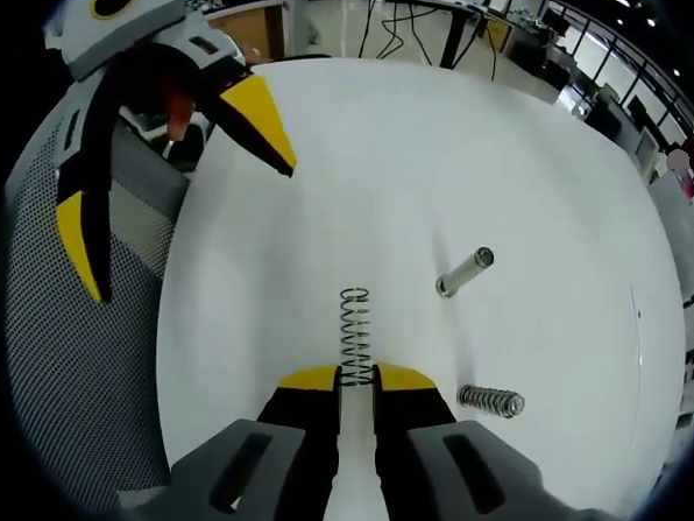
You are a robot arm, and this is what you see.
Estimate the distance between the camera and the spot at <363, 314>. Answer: 16.0 centimeters
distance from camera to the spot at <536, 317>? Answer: 16.0 centimeters
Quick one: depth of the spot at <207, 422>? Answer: 12.4 centimeters
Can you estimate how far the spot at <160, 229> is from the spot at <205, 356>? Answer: 13.1 centimeters
